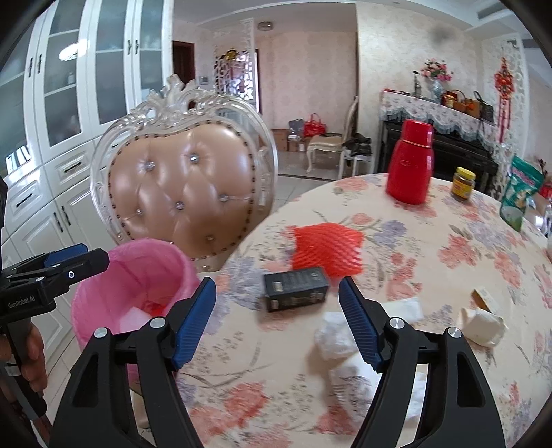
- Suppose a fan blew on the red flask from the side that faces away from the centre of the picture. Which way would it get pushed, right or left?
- left
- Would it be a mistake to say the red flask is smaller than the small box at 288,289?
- yes
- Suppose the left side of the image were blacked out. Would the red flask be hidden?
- no
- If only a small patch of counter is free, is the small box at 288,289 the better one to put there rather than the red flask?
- yes
